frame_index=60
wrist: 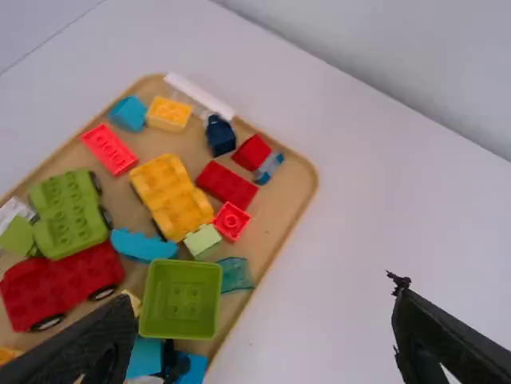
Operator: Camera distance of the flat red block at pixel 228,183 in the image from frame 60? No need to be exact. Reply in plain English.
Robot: Depth: 348 mm.
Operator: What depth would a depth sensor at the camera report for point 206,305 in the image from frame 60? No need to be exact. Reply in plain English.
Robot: Maybe 287 mm.
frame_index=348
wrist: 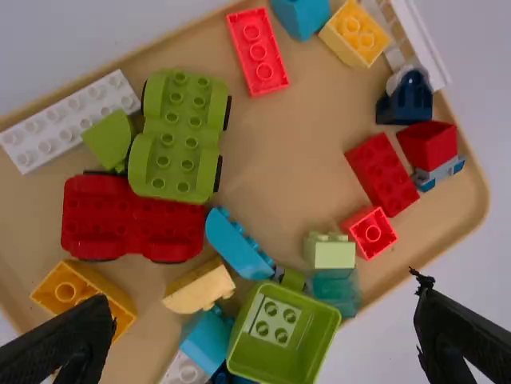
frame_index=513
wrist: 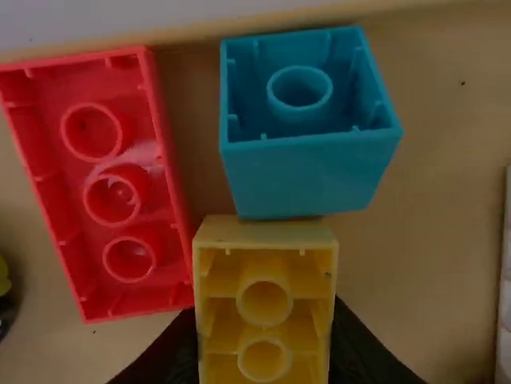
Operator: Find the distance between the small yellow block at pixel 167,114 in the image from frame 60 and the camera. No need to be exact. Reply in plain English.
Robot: I'd estimate 372 mm.
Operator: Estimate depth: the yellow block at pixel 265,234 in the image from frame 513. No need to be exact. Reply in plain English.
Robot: It's 76 mm away.
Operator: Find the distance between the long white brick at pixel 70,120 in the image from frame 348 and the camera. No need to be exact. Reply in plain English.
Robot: Estimated at 221 mm.
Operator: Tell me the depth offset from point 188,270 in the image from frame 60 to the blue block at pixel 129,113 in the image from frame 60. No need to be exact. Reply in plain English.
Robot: by 72 mm
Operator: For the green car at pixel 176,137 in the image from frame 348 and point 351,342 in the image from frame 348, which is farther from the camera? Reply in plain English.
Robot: Looks like point 351,342 in the image from frame 348.
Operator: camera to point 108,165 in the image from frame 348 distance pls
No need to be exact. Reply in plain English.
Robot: Around 205 mm.
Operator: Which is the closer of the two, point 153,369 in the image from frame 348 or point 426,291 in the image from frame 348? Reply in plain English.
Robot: Point 426,291 in the image from frame 348, it seems.
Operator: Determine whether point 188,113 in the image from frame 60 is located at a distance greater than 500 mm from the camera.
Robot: no
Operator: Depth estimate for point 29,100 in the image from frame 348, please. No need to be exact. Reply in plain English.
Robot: Approximately 226 mm.
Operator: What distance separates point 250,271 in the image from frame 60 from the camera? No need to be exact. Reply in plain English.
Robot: Depth: 332 mm.
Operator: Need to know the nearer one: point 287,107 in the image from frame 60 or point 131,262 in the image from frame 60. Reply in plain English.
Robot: That's point 131,262 in the image from frame 60.
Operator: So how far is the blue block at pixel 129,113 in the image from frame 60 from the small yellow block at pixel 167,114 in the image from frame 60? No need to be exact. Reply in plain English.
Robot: It comes to 44 mm.
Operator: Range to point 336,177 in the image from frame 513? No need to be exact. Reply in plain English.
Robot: Roughly 65 mm.
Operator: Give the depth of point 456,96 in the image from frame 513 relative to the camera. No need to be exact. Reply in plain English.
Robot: It's 84 mm away.
